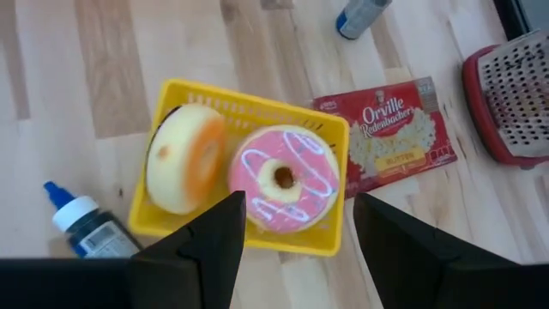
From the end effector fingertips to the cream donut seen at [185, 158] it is 3.8 inches.
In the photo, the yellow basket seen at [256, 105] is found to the left of the gripper.
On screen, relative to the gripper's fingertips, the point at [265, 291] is lower.
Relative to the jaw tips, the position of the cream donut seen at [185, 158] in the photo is higher.
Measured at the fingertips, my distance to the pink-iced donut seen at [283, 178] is 4.1 inches.
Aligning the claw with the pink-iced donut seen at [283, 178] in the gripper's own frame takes 0.2 inches to the left and 1.4 inches down.
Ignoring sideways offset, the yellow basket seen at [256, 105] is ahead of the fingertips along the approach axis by 5.1 inches.
